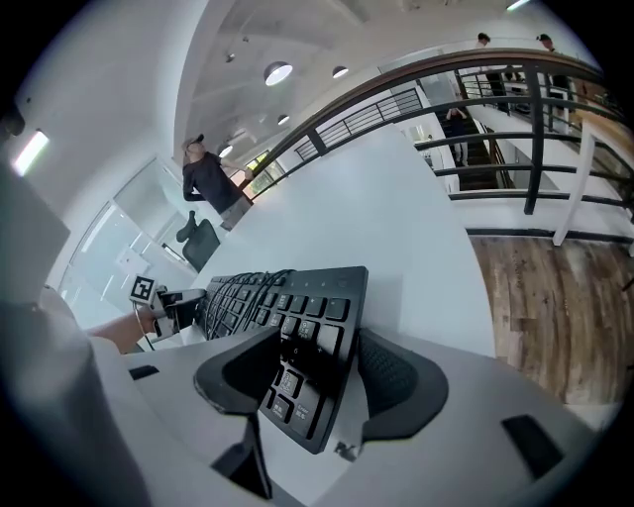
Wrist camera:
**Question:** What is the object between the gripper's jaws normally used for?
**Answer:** Typing on a computer

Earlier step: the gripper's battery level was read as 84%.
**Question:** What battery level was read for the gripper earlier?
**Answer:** 84%

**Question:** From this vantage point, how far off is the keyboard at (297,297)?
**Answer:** The photo places the keyboard at (297,297) at a depth of 115 mm.

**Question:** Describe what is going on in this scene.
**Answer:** A gripper with two dark jaws is holding or closing around one end of a black item with keys, above a white table in a bright indoor space. Someone in a dark top and a cap stands beyond the table, and more people can be seen past a dark railing. A second device with a black-and-white square marker is at the left, next to a person's arm.

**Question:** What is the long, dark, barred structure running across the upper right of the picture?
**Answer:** A railing

